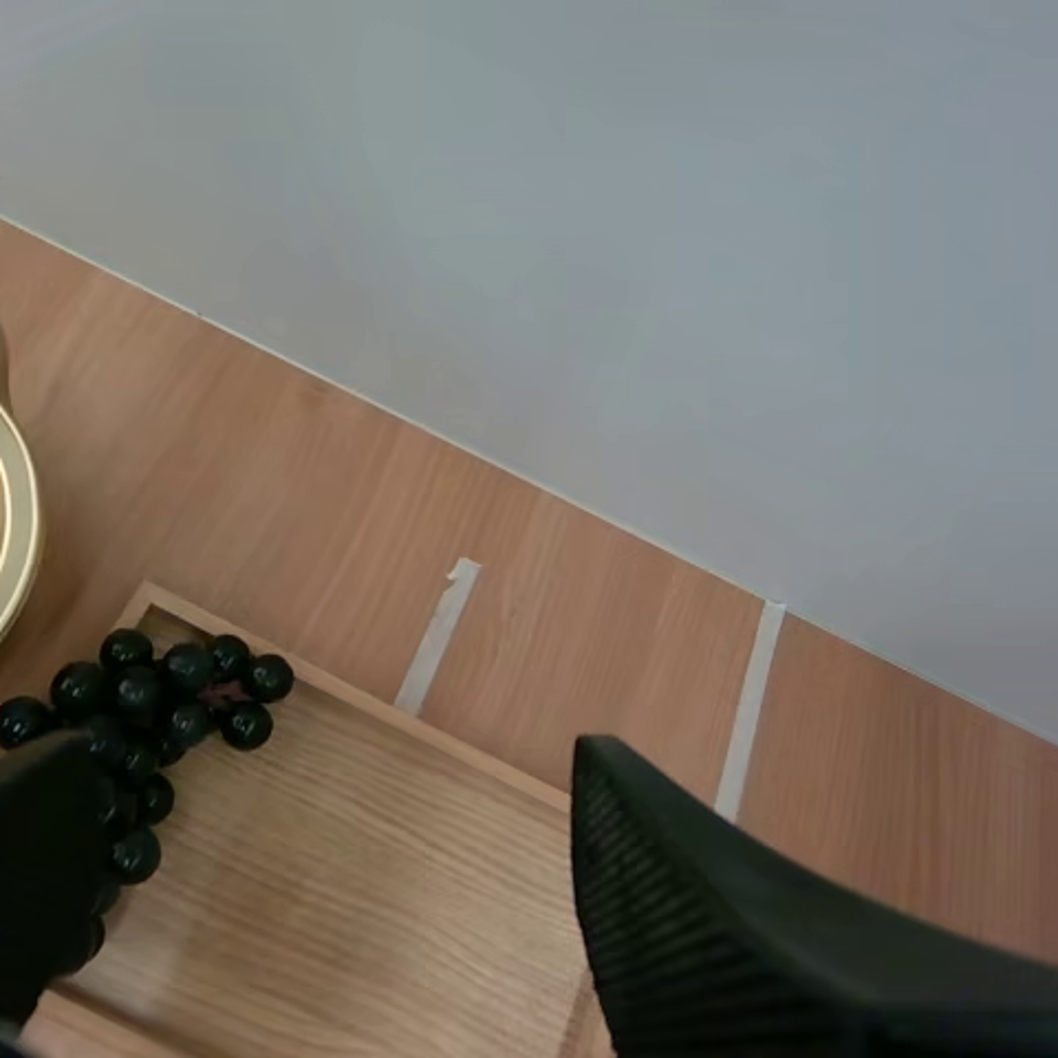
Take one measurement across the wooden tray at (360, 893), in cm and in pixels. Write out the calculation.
Actual span ≈ 19.5 cm
Edge pixels: (169, 820), (586, 1022)
Apparent span = √((586 - 169)² + (1022 - 820)²) = 463 px
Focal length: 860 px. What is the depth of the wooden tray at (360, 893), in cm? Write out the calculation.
Distance from the camera = focal length · actual span / apparent span = 860 · 19.5 / 463 = 36.2 cm
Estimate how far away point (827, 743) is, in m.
0.443
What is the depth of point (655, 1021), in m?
0.084
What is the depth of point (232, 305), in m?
0.441
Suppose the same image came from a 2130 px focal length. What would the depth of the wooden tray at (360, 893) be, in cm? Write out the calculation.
Distance from the camera = focal length · actual span / apparent span = 2130 · 19.5 / 463 = 89.7 cm
